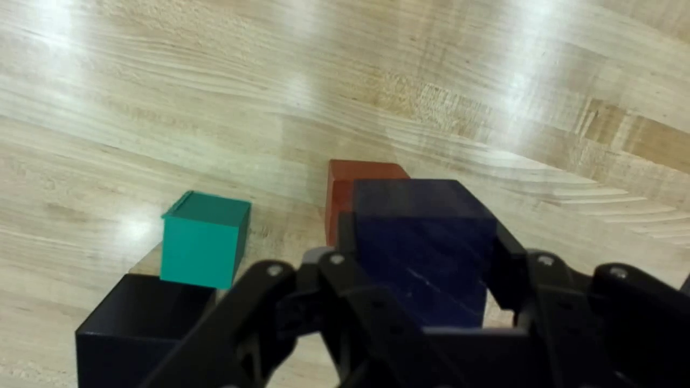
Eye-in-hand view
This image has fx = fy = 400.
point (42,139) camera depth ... 26.1 centimetres.
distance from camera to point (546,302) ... 9.6 centimetres.
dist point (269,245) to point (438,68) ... 17.2 centimetres.
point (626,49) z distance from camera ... 26.3 centimetres.
